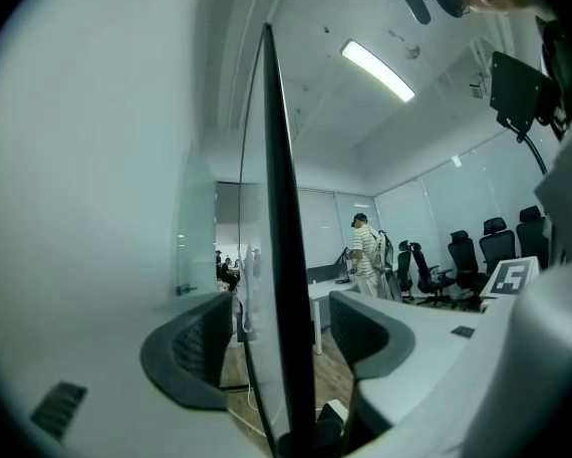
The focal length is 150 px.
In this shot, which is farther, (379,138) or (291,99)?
(379,138)

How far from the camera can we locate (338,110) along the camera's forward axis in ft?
7.002

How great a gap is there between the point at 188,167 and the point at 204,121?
4.093 ft

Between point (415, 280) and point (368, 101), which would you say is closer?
point (368, 101)

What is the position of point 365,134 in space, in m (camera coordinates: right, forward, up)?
(1.743, 2.710, 2.034)

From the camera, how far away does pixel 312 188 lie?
2.480 meters

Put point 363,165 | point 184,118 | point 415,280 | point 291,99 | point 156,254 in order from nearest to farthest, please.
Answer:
point 156,254, point 184,118, point 291,99, point 415,280, point 363,165

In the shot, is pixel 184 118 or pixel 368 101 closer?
pixel 184 118

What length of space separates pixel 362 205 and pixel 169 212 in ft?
10.320

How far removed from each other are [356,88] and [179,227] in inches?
116.10

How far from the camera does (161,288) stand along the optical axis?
721mm

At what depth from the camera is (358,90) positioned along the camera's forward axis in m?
1.711

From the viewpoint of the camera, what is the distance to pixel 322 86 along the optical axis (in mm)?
1634

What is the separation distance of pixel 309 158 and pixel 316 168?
232 millimetres

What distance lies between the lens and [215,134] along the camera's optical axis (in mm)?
1971

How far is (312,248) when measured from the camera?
2293mm

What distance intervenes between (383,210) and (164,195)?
3.596 metres

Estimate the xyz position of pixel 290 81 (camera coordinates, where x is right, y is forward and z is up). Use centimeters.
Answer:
(7.0, 155.8, 202.2)

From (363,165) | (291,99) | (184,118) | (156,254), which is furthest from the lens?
(363,165)

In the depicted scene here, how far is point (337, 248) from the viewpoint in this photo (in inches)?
96.92

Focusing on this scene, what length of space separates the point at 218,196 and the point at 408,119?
147.40 inches

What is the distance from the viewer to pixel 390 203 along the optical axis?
2.769 m

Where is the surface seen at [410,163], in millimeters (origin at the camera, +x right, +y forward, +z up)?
(2386, 2252, 1215)
